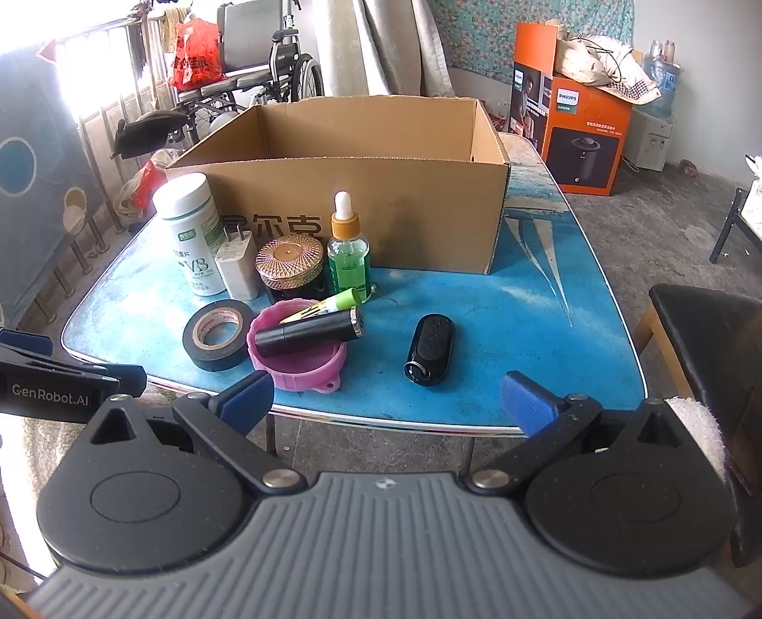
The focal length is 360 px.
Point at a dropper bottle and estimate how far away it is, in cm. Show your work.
Position in the image: (347, 245)
Edges: (327, 248), (368, 246)
Span in the image = √((368 − 327)² + (248 − 246)²) = 41 px
True span ≈ 3.3 cm
Depth = focal length × true span / span in the image = 360 × 3.3 / 41 = 29.0 cm
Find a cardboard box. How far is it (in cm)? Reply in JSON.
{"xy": [424, 168], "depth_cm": 26.5}
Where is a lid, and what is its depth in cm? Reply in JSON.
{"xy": [186, 192], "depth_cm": 25.7}
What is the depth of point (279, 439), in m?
0.701
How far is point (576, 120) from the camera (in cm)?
120.0
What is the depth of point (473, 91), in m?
1.821
